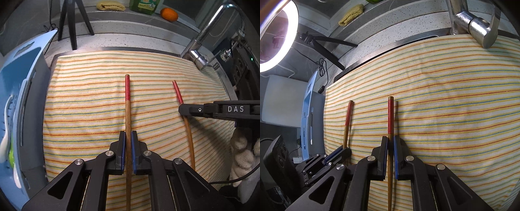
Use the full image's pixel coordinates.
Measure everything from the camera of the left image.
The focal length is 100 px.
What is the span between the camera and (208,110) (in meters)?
0.096

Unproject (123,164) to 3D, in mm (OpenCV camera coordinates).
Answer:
(-4, 45, 71)

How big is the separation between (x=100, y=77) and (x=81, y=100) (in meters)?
0.048

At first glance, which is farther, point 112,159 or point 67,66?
point 67,66

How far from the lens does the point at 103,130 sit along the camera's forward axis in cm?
12.4

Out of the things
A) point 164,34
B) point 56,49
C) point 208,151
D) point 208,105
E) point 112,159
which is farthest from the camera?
point 164,34

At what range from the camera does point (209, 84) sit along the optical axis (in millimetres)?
223

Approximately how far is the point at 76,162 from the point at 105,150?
5.6cm

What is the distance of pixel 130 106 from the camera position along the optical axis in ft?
0.470

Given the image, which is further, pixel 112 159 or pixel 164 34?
pixel 164 34

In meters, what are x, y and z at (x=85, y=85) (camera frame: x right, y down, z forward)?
(-0.065, -0.033, 0.140)

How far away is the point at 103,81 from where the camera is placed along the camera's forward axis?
0.149 metres

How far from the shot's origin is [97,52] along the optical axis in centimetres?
16.6

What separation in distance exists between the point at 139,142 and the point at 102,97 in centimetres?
8.0

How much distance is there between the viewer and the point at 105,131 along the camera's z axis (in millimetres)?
124

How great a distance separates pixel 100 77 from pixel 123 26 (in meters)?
0.248

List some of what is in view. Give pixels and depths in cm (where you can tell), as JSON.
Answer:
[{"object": "striped towel", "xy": [84, 100], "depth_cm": 13.2}, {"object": "faucet", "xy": [200, 60], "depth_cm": 21.3}, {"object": "blue rack", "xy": [19, 97]}, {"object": "red-tipped chopstick", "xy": [128, 113], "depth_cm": 13.2}]

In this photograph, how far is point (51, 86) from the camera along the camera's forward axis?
4.88 inches
